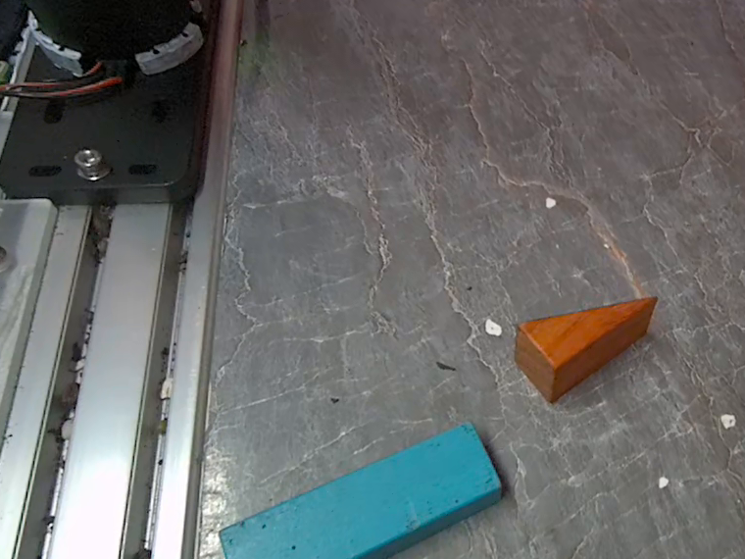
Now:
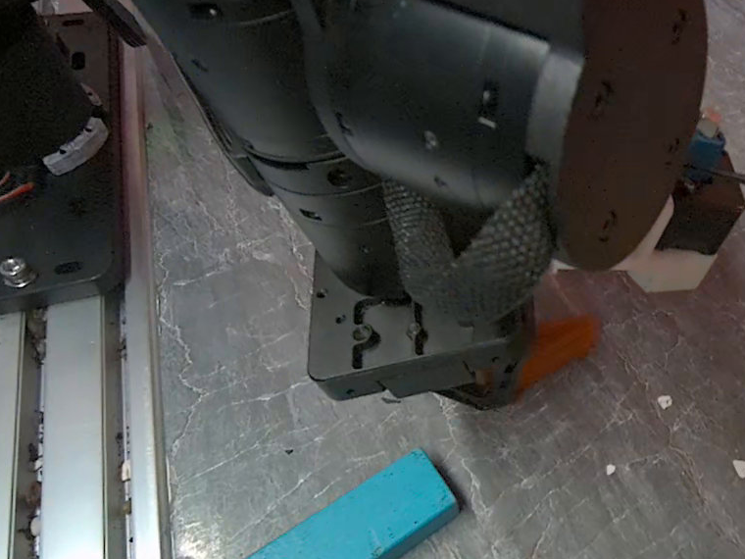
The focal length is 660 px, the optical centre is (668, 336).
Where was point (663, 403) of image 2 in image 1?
[726, 422]
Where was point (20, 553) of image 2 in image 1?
[46, 455]
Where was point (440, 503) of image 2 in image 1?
[484, 485]
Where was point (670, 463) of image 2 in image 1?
[727, 488]
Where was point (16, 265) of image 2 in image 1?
[91, 157]
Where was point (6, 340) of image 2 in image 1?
[69, 232]
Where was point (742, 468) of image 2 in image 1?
out of view
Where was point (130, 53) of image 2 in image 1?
out of view
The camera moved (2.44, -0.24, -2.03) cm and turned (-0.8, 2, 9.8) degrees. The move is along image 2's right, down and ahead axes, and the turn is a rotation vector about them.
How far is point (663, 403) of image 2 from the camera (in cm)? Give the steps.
Same point in image 1: (726, 422)
Lens distortion: small
Corrected for the turn = (726, 422) rotated by (0.8, -2, -9.8) degrees = (716, 403)
Disparity in x = 716 - 663 = 53 px
Pixels from centre = 716 - 668 = 48 px
Depth = (focal length · move right - pixels from centre · move ahead) / disparity = (660 · 2.44 - 48 · (-2.03)) / 53 = (1610.4 - (-97.44)) / 53 = 1707.84 / 53 = 32.2 cm
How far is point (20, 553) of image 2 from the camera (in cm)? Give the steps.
Same point in image 1: (46, 455)
Lens distortion: small, but non-square pixels can throw off triangulation
Depth by eye ≈ 25.1 cm
